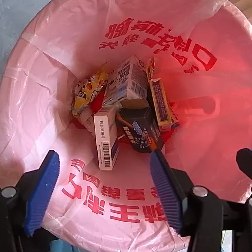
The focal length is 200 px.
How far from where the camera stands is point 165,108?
0.915ft

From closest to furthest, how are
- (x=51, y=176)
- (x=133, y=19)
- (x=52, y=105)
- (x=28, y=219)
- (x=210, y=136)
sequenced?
(x=28, y=219), (x=51, y=176), (x=133, y=19), (x=52, y=105), (x=210, y=136)

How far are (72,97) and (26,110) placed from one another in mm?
197

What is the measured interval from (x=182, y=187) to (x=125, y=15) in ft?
0.56

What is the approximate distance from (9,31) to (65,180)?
35.8cm

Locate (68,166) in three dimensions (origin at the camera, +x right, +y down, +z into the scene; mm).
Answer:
(-65, 47, 216)

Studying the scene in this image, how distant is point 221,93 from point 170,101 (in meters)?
0.13

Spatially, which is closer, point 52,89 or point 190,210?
point 190,210

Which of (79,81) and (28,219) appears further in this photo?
(79,81)

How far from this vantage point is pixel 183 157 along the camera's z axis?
28.8 centimetres

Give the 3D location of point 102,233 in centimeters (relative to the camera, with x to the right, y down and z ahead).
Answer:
(-1.9, 10.1, 16.5)

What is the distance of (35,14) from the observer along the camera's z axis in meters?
0.35

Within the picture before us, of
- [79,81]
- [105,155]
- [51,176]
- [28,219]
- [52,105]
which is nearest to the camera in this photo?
[28,219]

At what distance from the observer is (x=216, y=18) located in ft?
0.51

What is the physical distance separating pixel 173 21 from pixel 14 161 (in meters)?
0.20

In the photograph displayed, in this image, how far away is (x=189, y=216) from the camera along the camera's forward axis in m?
0.07

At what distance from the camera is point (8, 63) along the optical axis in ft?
0.38

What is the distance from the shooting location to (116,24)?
19.3 centimetres

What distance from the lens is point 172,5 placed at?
0.528 ft

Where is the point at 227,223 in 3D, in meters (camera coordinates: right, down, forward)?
(0.044, 0.042, 0.069)

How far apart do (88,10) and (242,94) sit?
184mm

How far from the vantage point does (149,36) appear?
0.24m
